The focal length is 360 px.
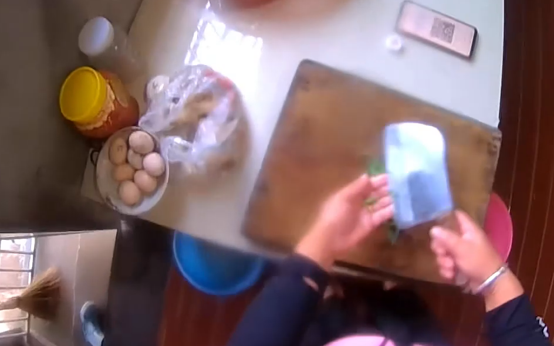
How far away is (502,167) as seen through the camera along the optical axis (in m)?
1.247

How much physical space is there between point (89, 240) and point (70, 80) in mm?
1195

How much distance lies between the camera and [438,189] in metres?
0.441

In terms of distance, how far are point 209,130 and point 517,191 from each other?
1.249 metres

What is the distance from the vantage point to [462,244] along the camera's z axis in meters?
0.398

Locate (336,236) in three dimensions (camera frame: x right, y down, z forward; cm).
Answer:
(7.4, 8.2, 45.1)

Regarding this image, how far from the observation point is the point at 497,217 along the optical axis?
0.863 meters

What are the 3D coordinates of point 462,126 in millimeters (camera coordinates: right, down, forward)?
(316, -78, 556)

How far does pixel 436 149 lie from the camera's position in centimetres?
44.4

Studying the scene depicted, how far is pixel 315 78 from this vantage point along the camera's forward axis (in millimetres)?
583

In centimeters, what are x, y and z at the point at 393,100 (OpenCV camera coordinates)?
(19.1, -12.0, 56.6)

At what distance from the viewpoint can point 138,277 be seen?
4.298 ft

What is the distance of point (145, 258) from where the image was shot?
1304 mm

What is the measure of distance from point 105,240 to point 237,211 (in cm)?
108.9

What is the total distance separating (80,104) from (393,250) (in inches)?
22.64

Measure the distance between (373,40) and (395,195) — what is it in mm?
338

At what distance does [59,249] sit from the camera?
63.16 inches
